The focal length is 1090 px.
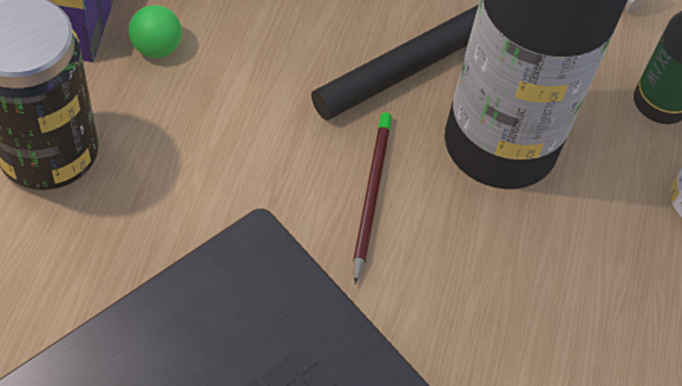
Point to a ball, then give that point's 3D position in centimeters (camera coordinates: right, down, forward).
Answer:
[155,31], at (-13.8, -12.0, 80.5)

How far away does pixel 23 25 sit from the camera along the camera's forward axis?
26.56 inches

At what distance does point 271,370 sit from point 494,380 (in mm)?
148

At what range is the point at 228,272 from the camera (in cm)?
73.1

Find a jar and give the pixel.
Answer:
[32,91]

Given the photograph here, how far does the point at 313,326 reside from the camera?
0.71 metres

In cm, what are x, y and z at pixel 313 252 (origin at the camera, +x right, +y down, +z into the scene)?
(-1.9, 4.1, 75.8)

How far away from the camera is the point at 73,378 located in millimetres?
684

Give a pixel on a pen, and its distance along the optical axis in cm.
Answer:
[372, 194], 77.6 cm

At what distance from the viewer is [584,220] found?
2.589 ft

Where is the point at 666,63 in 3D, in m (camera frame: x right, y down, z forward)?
(0.239, -0.095, 0.793)

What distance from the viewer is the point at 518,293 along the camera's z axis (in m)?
0.75

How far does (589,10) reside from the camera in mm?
631

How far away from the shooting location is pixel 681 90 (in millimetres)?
804
